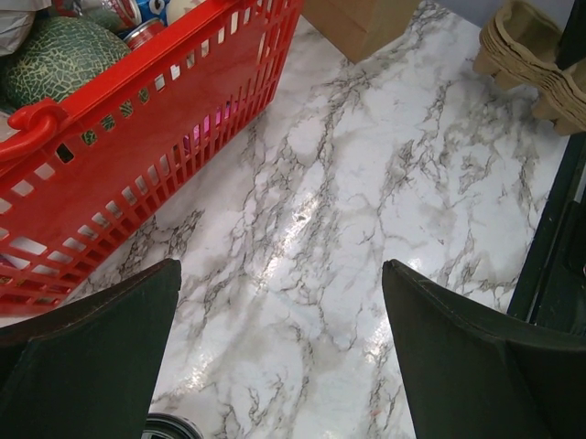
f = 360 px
What's the forward offset of the red basket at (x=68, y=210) from the fingertips along the tool axis? [cm]
Approx. 9.5cm
Camera view: the red basket left or right of the gripper?
Left
